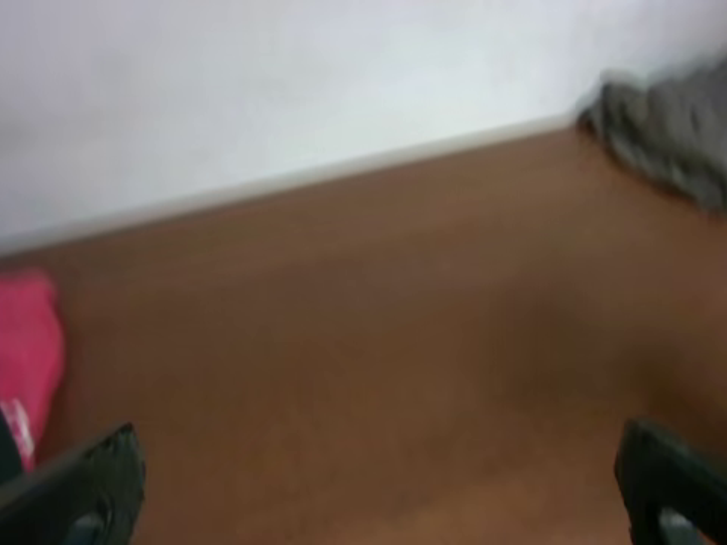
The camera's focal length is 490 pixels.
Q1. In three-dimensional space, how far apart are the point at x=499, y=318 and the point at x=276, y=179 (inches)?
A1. 13.1

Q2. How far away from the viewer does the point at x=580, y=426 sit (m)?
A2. 0.367

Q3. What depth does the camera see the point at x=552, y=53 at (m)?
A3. 0.624

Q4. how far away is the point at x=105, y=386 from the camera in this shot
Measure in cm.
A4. 42.1

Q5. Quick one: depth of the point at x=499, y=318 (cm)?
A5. 44.9

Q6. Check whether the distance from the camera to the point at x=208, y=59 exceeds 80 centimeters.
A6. no

